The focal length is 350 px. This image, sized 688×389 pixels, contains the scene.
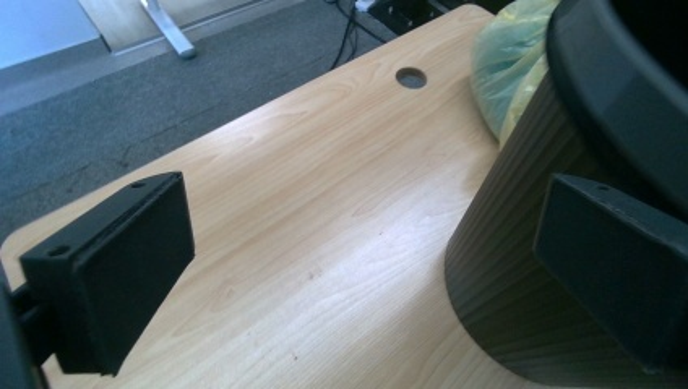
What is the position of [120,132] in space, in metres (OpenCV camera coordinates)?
(-0.796, -0.223, 1.249)

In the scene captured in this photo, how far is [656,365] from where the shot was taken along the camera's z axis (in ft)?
0.209

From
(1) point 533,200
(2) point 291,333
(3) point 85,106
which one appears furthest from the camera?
(3) point 85,106

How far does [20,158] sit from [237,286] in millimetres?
1276

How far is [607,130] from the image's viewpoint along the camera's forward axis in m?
0.132

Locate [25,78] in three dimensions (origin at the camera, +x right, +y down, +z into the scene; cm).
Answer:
(-119.4, -43.5, 131.0)

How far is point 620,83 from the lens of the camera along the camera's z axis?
0.128 m

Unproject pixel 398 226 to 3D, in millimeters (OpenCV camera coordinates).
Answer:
(63, 36, 407)

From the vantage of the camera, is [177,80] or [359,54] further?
[359,54]

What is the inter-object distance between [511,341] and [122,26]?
1.888m

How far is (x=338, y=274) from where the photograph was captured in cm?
37.3

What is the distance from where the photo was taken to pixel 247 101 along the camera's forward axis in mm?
1361

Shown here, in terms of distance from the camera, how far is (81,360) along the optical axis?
0.061 m

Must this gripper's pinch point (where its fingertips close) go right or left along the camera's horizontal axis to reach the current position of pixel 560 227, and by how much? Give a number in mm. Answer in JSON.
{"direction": "right", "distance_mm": 48}

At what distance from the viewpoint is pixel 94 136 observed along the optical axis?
123.0 cm

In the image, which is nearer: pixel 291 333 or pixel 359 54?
pixel 291 333

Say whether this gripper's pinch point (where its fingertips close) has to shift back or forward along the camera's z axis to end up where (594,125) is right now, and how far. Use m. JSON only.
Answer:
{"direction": "forward", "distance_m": 0.029}

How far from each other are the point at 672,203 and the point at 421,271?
276 millimetres

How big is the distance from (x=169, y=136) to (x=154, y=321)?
106.1 centimetres

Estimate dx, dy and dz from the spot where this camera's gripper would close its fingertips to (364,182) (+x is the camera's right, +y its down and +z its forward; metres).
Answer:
(0.021, -0.010, 0.328)

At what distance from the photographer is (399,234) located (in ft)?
1.315

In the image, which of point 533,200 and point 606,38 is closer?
point 606,38

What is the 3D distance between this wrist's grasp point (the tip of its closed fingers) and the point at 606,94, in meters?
0.104

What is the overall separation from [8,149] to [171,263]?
1.553 meters

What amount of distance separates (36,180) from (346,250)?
4.068 ft

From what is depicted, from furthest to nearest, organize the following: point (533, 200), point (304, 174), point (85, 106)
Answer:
1. point (85, 106)
2. point (304, 174)
3. point (533, 200)

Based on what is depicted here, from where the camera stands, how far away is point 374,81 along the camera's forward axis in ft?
1.746
